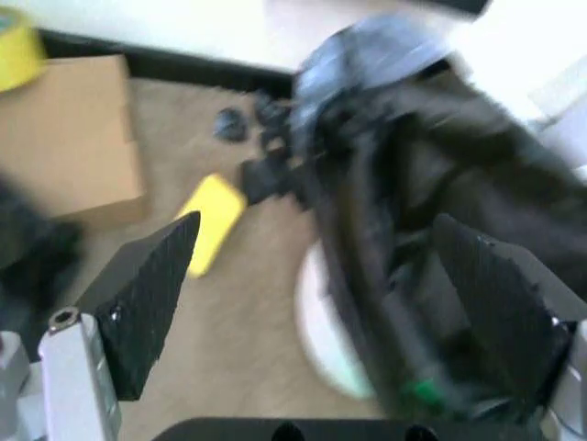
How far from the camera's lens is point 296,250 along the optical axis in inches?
19.49

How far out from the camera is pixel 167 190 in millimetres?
466

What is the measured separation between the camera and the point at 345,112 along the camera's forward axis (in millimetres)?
271

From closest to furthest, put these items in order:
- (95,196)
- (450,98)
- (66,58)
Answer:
(450,98)
(95,196)
(66,58)

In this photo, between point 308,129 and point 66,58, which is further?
point 66,58

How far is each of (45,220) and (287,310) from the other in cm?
32.0

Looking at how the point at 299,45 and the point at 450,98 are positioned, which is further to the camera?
the point at 299,45

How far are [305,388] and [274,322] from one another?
0.275 ft

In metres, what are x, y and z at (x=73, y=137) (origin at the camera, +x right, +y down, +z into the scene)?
(-0.293, -0.087, 0.392)

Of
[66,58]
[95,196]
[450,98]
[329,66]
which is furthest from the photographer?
[66,58]

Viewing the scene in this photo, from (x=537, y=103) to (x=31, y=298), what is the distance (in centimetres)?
89.0

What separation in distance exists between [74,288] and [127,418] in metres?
0.14

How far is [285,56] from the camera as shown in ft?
1.66

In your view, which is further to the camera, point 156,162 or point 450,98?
point 156,162

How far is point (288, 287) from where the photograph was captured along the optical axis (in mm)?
473

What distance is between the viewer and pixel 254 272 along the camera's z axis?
465 mm

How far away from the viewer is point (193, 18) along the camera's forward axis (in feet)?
1.44

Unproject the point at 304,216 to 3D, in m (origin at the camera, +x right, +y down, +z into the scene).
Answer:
(0.022, -0.010, 0.518)

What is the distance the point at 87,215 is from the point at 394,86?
0.39m

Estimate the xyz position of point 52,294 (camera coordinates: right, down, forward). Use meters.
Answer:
(-0.285, 0.062, 0.348)

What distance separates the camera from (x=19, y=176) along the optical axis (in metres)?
0.36

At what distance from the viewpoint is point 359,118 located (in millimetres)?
263

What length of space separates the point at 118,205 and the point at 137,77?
203 millimetres
